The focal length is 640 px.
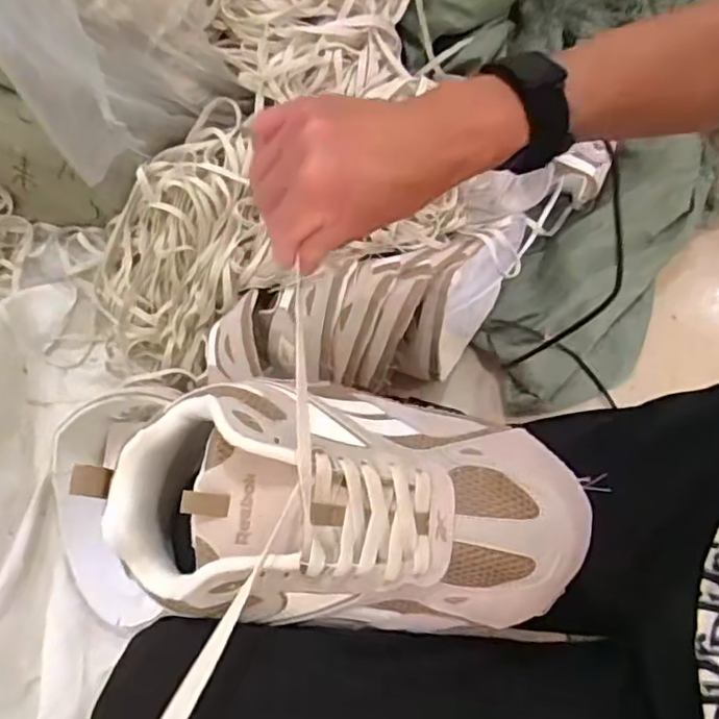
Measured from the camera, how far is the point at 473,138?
302 millimetres

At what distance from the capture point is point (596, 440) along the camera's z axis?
38.6 cm

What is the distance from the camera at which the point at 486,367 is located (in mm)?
767

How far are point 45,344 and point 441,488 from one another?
1.996 ft

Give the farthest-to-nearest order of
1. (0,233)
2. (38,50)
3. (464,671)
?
(0,233)
(38,50)
(464,671)

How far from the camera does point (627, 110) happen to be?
1.036 feet

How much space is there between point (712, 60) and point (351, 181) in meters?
0.183

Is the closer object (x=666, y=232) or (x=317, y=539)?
(x=317, y=539)

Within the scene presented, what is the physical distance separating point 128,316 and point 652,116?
0.571 metres

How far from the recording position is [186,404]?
34.6cm

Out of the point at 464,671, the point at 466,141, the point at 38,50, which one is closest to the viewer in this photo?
the point at 466,141

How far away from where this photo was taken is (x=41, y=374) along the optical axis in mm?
753

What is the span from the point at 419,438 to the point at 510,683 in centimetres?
13.6

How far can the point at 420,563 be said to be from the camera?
1.037 ft

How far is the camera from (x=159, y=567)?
0.326 metres

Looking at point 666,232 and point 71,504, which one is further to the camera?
point 666,232

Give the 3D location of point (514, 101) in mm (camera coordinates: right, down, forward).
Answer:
(74, -123, 304)

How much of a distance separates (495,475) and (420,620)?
0.087m

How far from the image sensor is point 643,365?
2.588 feet

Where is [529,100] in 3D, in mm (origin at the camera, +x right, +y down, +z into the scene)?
(83, -125, 308)

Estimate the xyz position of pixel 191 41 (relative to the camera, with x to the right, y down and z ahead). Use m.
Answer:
(-0.169, -0.320, 0.639)

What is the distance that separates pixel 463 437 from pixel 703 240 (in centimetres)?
68.8

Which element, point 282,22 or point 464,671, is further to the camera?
point 282,22
